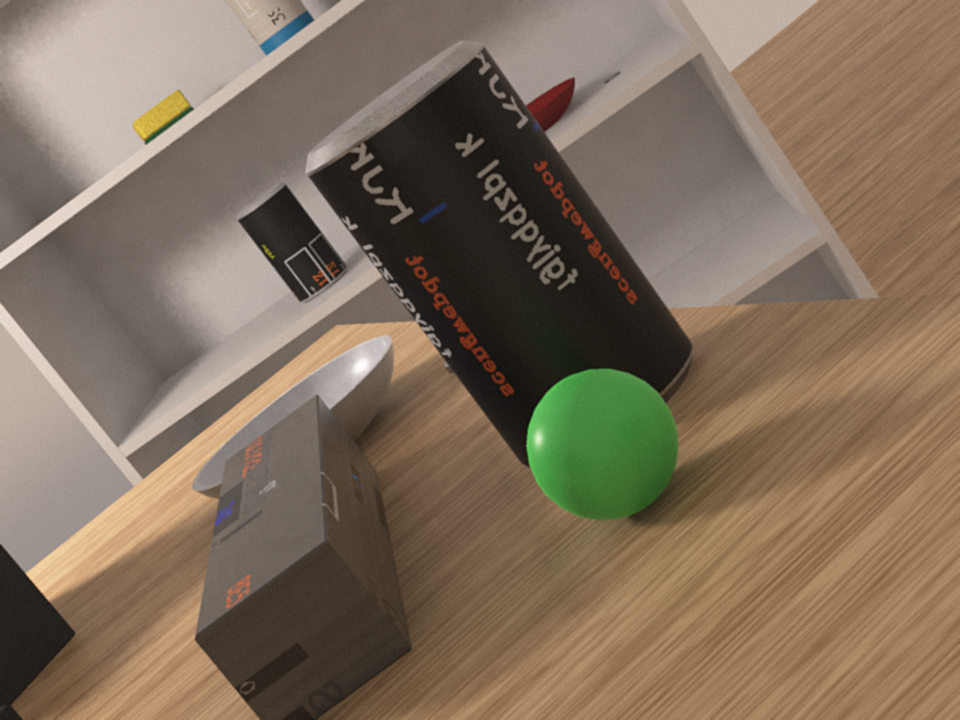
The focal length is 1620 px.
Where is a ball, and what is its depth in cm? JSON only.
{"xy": [602, 444], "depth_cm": 40.7}
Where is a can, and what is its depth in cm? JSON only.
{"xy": [493, 241], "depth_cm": 46.7}
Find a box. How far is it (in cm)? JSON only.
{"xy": [301, 571], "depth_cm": 43.9}
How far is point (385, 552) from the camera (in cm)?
51.7
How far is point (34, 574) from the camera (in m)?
0.938
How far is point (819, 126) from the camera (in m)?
4.299
